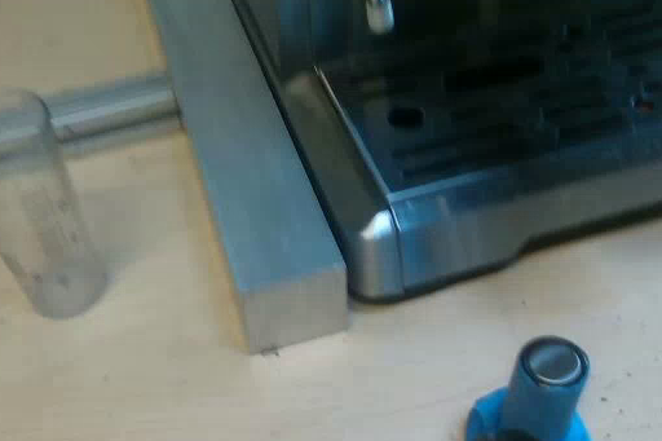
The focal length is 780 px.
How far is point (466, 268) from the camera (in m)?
0.391
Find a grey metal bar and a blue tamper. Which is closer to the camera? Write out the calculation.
Grey metal bar: at (256, 188), depth: about 39.4 cm
Blue tamper: at (541, 400), depth: about 29.0 cm
Comparison: 29.0 < 39.4
Answer: blue tamper
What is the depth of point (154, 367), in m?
0.392
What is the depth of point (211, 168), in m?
0.406
